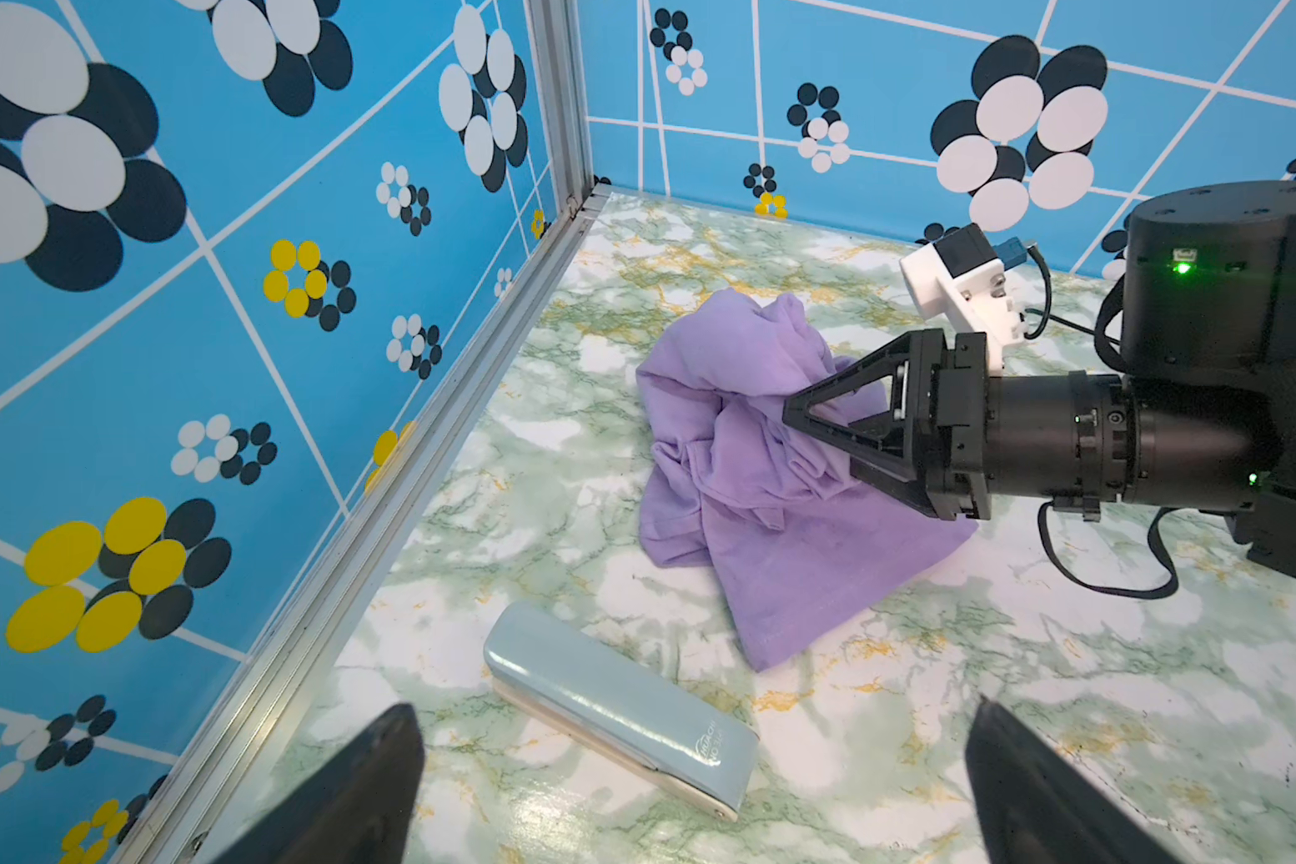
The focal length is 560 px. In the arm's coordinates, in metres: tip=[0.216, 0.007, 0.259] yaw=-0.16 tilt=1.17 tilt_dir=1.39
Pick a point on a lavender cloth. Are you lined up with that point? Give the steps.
Lavender cloth: pixel (759, 506)
Where the gripper would land, going straight down: (659, 857)
Gap right in the image ~ 0.062 m
Gap up in the image ~ 0.169 m
Image right, in the arm's axes = (cos(yaw), sin(yaw)) = (cos(-0.16), sin(-0.16)) = (0.987, -0.159)
Image up, in the arm's axes = (-sin(yaw), cos(yaw)) = (0.159, 0.987)
Move = gap right * image right + gap up * image up = 0.062 * (0.987, -0.159) + 0.169 * (0.159, 0.987) = (0.088, 0.157) m
Target = tip + move = (0.216, 0.007) + (0.088, 0.157) = (0.304, 0.164) m
Distance to move = sqrt(0.088**2 + 0.157**2) = 0.180 m
Lined up (within 0.02 m)? 0.180 >= 0.02, so no
